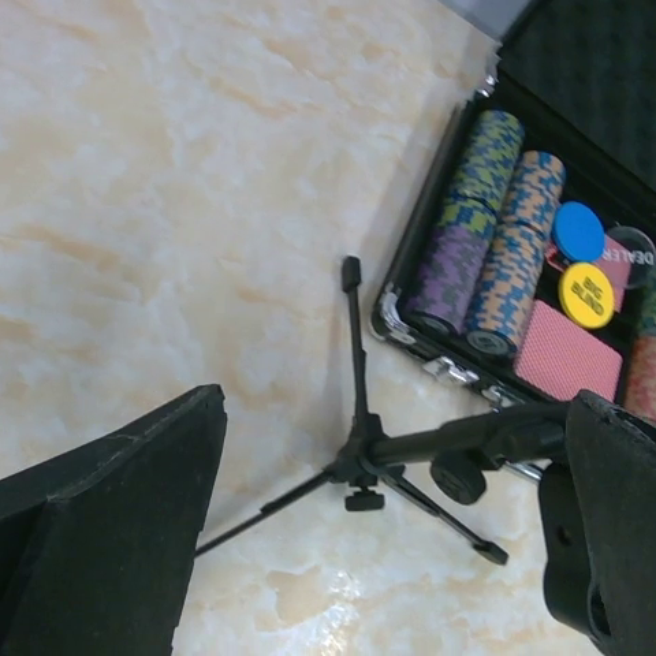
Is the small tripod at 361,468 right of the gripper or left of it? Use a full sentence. From the hand's current position, the small tripod at 361,468 is to the left.
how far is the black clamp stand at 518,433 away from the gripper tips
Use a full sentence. The black clamp stand at 518,433 lies roughly 0.068 m from the fingertips.
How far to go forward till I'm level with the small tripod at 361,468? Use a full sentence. The gripper's remaining advance to be level with the small tripod at 361,468 is 0.063 m.
